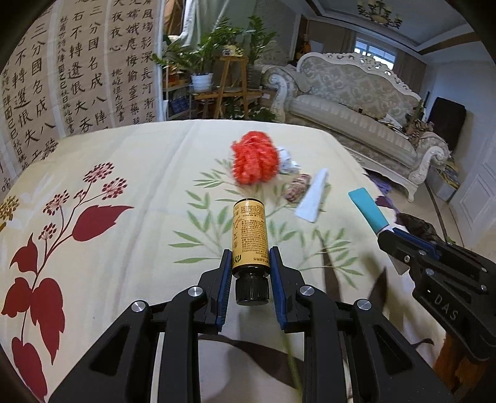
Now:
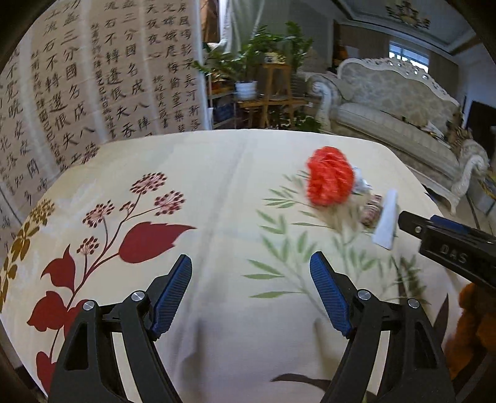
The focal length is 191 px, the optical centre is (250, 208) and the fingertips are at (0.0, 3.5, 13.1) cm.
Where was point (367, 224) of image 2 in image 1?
[290, 200]
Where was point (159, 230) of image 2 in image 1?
[104, 211]
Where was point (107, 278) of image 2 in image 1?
[63, 256]
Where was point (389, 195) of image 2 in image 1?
[318, 174]
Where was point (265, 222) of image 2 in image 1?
[192, 199]
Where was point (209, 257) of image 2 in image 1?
[142, 231]
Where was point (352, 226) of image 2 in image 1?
[276, 202]
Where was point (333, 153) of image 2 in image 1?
[257, 136]
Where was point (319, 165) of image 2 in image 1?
[243, 147]
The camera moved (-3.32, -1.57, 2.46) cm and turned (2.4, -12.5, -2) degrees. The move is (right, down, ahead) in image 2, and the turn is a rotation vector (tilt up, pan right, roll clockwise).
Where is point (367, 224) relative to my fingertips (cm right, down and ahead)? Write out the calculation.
In image 1: (290, 200)
Lens distortion: too large to triangulate
Estimated depth ≈ 17.9 cm
Right of the camera ≈ 12.7 cm
Down from the camera ≈ 1.8 cm
From the fingertips = (right, down, depth) − fingertips = (12.7, 1.8, 17.9) − (0.0, 3.5, 13.1) = (12.7, -1.7, 4.8) cm
Is that point where the fingertips would close? no
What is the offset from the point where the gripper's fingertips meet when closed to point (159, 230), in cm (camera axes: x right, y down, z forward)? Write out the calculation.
In image 1: (104, 211)
Lens distortion: too large to triangulate
Estimated depth ≈ 18.1 cm
Right of the camera ≈ -9.5 cm
Down from the camera ≈ 2.3 cm
From the fingertips = (right, down, depth) − fingertips = (-9.5, 2.3, 18.1) − (0.0, 3.5, 13.1) = (-9.5, -1.2, 5.0) cm
Is that point where the fingertips would close? no
